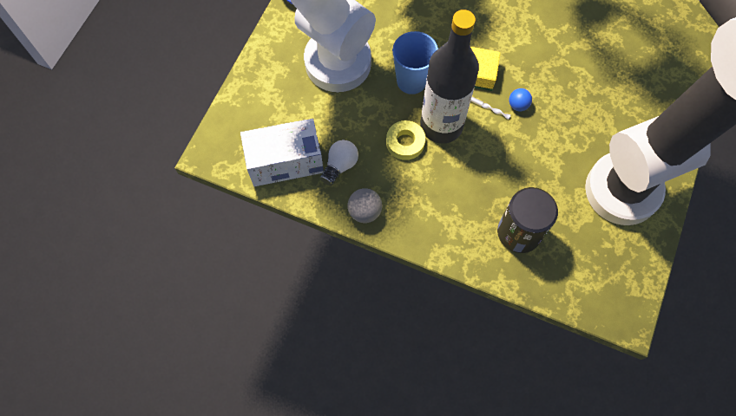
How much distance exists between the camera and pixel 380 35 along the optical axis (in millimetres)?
1284

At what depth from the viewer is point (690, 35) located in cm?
128.5

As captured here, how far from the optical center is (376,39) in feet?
4.202

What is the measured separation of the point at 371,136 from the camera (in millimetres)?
1208

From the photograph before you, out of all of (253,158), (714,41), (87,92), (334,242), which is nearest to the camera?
(714,41)

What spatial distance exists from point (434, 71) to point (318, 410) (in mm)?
1185

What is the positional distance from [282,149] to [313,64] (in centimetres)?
19.5

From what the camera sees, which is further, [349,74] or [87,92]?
[87,92]

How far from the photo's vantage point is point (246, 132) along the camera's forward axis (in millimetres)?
1128

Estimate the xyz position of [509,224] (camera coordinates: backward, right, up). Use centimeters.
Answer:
(-105.8, 21.8, -2.6)

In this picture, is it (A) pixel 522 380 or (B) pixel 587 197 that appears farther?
(A) pixel 522 380

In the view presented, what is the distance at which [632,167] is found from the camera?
39.74 inches

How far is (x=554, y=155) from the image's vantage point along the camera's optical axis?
3.919 feet

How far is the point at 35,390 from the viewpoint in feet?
6.312

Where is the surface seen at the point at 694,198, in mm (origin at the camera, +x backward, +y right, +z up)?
(-2134, 1011, 28)

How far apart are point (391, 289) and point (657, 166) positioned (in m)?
1.149

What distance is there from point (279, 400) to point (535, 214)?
113.6 cm
